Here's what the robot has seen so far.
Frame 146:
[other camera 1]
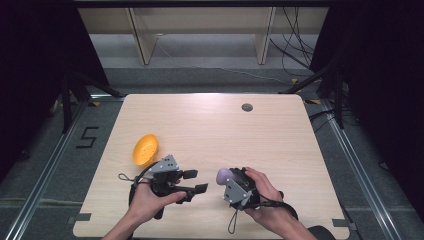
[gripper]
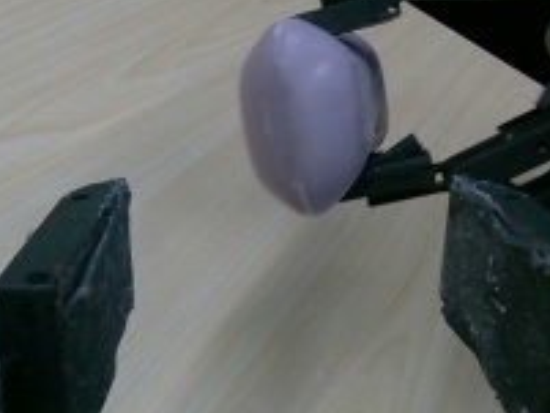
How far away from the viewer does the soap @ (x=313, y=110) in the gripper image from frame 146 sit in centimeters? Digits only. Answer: 15.7
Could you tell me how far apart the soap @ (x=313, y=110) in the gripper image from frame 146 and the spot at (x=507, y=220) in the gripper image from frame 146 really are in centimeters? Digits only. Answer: 7.9
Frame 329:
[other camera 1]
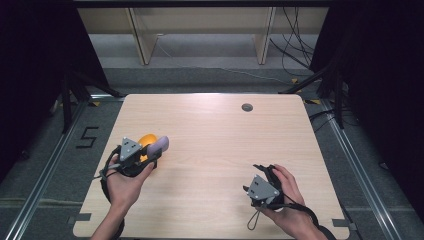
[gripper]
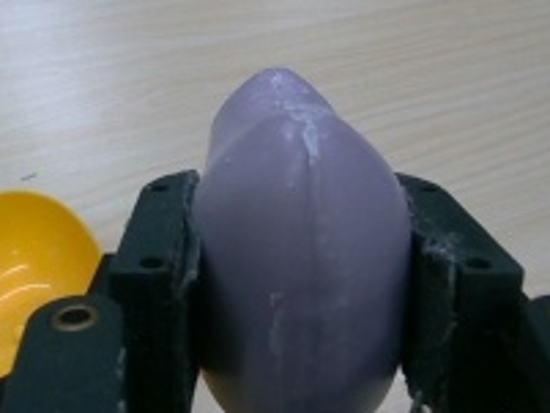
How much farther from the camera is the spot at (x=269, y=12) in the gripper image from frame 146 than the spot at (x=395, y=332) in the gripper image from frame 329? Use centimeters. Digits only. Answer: 34.8
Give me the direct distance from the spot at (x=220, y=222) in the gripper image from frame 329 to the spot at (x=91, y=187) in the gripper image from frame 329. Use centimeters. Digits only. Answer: 24.5
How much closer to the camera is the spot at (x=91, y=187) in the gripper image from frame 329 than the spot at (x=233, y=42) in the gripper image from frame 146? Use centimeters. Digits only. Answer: 8.1
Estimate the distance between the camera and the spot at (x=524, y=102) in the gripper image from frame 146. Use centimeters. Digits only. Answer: 48.2
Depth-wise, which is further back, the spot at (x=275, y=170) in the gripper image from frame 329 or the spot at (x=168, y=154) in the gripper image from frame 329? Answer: spot at (x=168, y=154) in the gripper image from frame 329
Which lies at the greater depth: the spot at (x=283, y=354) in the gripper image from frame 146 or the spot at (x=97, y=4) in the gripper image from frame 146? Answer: spot at (x=97, y=4) in the gripper image from frame 146
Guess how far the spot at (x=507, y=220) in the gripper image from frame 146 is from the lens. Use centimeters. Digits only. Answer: 8.6
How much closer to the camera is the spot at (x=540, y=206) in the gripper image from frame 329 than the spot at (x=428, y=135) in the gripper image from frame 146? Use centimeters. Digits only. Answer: 7.1
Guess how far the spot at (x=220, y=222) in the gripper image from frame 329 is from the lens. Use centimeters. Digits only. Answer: 8.5
